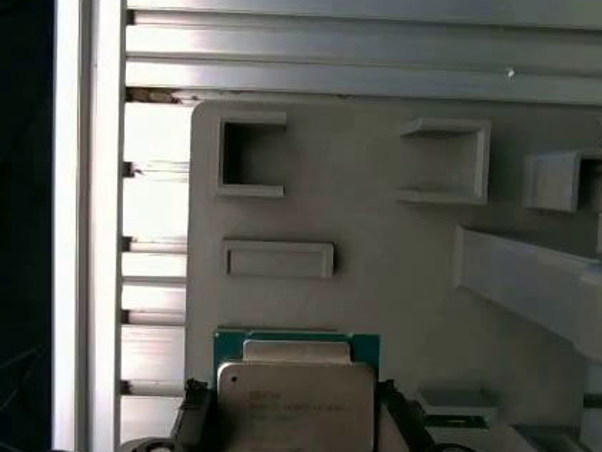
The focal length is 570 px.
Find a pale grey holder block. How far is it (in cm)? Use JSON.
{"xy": [455, 143], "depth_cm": 28.7}
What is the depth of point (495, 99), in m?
0.30
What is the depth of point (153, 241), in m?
0.31
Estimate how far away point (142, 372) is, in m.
0.31
